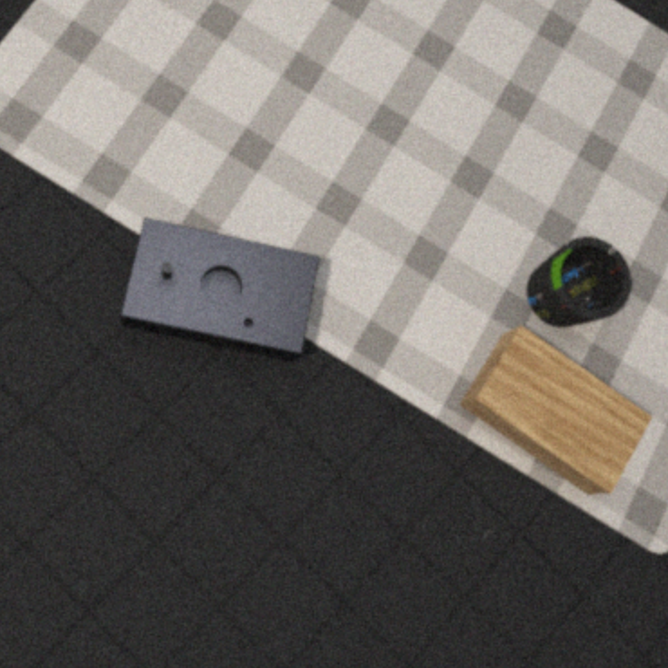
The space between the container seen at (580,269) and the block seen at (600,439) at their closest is 15 mm.
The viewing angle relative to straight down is 15 deg.
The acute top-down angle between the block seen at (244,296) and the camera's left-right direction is 10 deg.
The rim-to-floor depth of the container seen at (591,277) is 26 mm.
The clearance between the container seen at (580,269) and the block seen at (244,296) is 100 mm.
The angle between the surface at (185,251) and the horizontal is 0 deg.
